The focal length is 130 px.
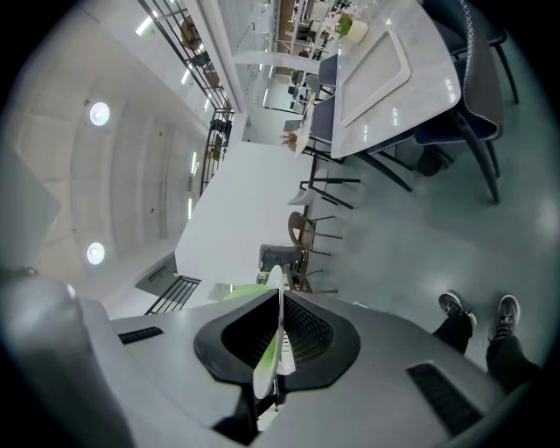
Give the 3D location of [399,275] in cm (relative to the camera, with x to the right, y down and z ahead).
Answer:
(90.9, 37.4, 78.6)

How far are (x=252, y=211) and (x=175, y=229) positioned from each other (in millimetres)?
5660

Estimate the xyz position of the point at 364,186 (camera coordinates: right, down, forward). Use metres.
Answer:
(0.953, -0.459, 1.343)

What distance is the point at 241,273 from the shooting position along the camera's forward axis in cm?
347.2

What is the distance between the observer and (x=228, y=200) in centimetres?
309.5

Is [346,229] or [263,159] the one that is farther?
[263,159]

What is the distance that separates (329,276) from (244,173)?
283.6 cm

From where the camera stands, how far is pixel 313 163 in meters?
3.069

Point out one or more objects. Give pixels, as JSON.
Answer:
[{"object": "vegetable", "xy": [248, 292]}, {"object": "dish", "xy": [272, 352]}]

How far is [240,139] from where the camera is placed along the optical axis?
4002 mm

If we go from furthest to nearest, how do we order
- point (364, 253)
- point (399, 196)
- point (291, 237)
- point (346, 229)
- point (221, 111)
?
point (221, 111), point (291, 237), point (346, 229), point (364, 253), point (399, 196)

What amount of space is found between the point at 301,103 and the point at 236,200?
6.114 m

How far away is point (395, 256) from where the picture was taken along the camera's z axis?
0.853 meters

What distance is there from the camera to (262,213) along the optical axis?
10.503ft

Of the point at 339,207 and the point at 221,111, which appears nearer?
the point at 339,207

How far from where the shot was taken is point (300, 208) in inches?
128.17

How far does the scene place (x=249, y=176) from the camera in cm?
303.1

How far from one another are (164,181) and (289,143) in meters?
6.345
